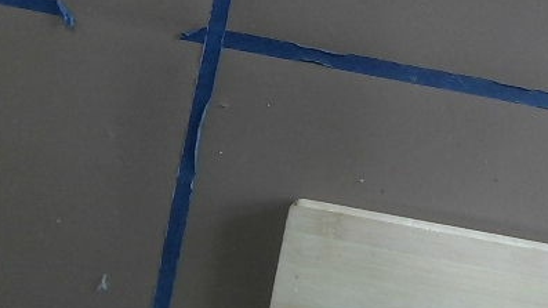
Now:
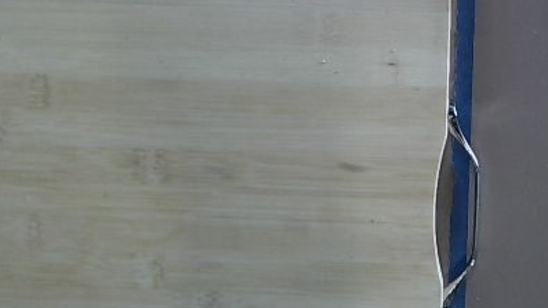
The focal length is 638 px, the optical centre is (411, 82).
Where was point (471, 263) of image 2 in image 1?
out of view
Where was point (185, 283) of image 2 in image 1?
out of view
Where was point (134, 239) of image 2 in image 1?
out of view
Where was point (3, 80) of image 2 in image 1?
out of view
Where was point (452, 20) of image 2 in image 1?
out of view
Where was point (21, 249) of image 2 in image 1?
out of view
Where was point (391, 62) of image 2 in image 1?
out of view
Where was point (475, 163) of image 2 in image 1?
out of view
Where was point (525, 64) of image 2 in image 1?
out of view
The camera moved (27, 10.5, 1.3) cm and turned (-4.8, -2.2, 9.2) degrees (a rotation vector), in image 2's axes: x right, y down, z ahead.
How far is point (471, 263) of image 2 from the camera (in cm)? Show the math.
Same point in image 1: out of view, so can't triangulate
Estimated depth ≈ 35.2 cm
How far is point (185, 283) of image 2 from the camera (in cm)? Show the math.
Same point in image 1: out of view, so can't triangulate
Estimated depth ≈ 34.7 cm
